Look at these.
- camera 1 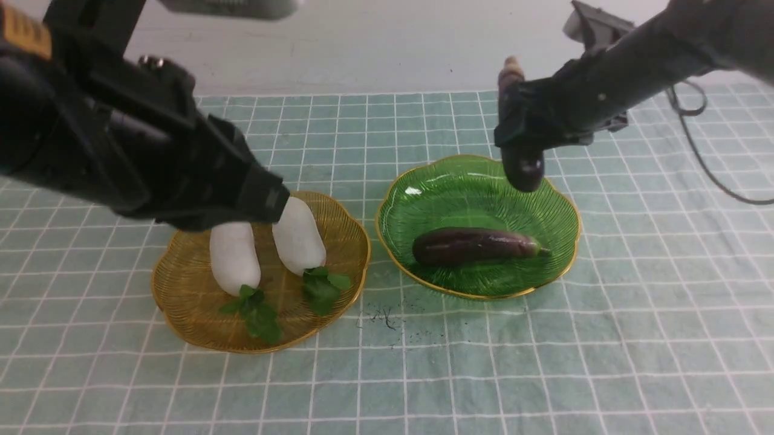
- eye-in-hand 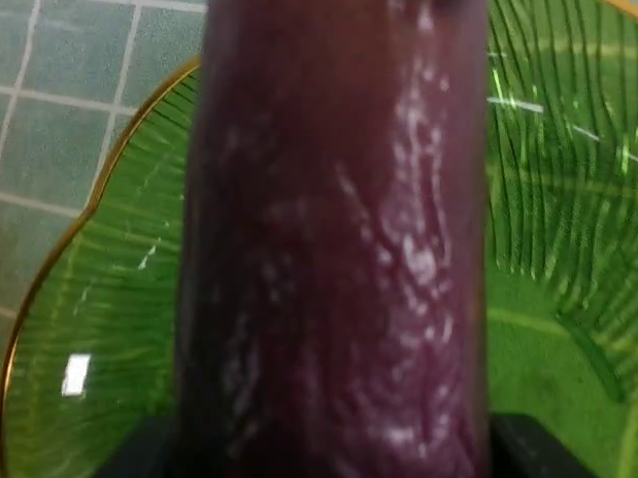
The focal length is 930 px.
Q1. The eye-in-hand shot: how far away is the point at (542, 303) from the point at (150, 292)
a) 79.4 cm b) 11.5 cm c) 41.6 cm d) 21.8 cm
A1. b

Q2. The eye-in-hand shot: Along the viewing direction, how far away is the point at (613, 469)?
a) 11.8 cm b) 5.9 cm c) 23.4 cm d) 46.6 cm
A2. c

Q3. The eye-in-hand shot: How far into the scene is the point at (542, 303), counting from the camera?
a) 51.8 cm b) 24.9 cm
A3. b

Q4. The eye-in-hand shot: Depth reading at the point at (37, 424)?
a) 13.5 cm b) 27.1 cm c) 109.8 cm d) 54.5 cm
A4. b

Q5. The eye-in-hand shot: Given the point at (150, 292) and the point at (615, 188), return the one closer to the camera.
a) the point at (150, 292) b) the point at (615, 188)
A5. b

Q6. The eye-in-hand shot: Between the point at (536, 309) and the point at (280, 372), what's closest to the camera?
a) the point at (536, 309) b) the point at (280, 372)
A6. b

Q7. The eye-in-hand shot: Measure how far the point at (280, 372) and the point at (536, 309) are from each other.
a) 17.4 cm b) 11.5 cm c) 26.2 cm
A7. a

